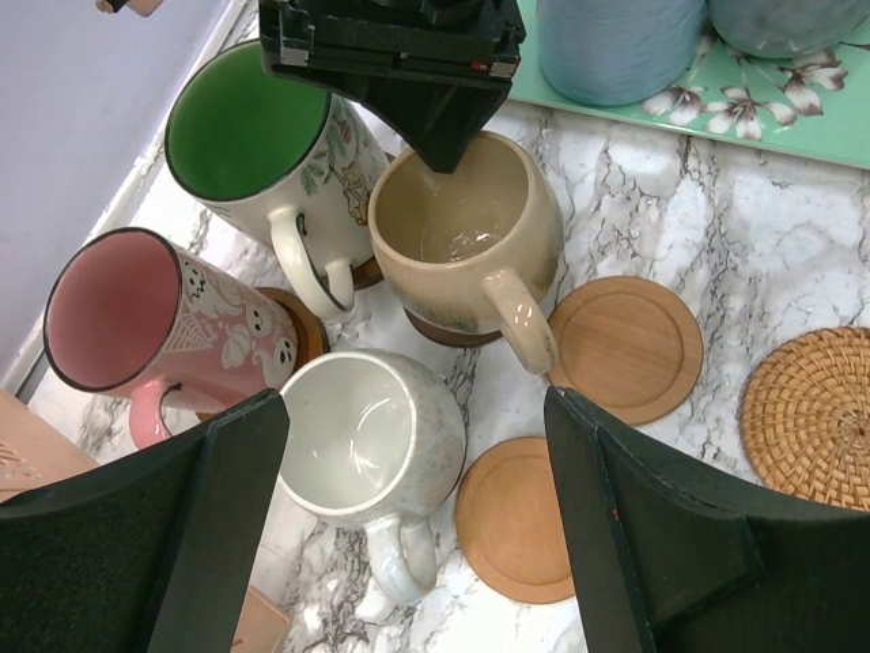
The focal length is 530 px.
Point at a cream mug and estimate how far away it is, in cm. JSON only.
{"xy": [356, 429], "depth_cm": 32.8}
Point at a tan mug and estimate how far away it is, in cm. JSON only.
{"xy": [462, 219], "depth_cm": 31.1}
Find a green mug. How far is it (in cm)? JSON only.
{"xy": [246, 123], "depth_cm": 33.1}
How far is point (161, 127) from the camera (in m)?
0.483
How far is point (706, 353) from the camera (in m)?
0.304
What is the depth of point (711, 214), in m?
0.323
